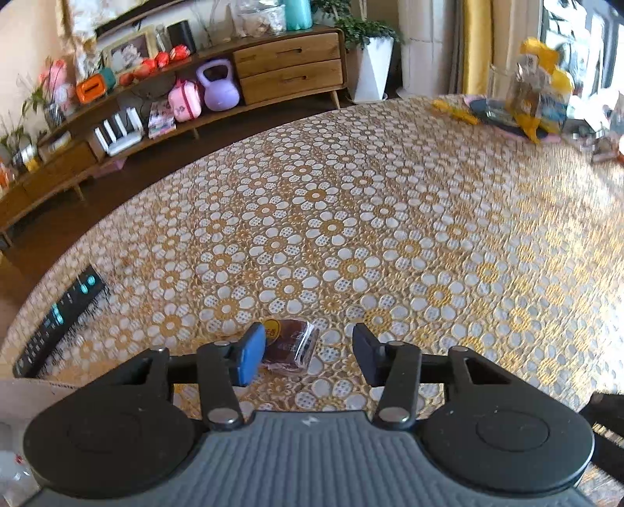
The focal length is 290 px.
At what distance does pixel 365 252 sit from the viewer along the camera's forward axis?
22.3 cm

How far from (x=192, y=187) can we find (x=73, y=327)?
204 millimetres

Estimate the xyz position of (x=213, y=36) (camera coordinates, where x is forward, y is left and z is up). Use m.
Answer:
(1.189, 0.521, 1.224)

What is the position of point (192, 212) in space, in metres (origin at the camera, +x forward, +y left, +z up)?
(0.283, 0.120, 0.049)

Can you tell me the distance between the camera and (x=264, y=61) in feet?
3.608

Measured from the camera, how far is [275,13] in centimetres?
96.3

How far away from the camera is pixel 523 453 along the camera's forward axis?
38mm

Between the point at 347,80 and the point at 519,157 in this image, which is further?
the point at 347,80

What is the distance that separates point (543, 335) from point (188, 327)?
264mm

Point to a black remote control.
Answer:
[58,311]

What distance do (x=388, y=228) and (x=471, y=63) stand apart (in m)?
1.473

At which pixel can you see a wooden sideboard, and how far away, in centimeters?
(288, 67), 115.1 centimeters

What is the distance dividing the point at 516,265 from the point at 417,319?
10.3 cm

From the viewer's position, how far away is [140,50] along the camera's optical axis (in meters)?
1.075

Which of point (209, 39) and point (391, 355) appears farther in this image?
point (209, 39)

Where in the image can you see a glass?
[499,84]

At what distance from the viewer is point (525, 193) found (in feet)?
0.797

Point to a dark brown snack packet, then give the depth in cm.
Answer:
(291, 345), 15.7 cm

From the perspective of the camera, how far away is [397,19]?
3.777 ft

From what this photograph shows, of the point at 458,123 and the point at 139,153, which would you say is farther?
the point at 139,153

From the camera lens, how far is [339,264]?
0.220 metres
